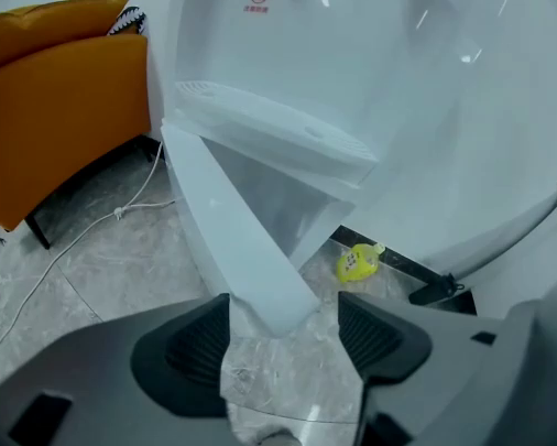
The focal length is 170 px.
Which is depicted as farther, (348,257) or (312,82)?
(348,257)

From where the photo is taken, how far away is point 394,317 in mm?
53

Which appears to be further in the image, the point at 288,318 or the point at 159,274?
the point at 159,274

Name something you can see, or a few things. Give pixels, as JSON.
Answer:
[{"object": "orange armchair", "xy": [41, 116]}, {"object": "white cord", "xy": [61, 253]}]

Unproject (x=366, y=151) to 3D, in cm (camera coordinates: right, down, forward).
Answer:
(8.2, -6.7, 13.6)

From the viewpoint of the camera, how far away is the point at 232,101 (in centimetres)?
12.8

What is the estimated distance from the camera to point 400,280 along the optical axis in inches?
24.73

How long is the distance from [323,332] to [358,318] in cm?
46.9

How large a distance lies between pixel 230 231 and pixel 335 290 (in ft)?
1.72

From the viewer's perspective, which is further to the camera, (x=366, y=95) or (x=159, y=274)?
(x=159, y=274)

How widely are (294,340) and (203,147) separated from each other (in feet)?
1.62

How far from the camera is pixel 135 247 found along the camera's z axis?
1.391 feet

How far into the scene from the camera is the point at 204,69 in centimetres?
14.2

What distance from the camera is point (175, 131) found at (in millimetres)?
174

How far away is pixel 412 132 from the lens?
4.14 inches

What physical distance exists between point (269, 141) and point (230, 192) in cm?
5.8

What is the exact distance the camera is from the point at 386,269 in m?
0.65

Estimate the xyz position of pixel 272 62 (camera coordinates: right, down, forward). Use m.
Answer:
(-0.007, -0.159, 0.123)
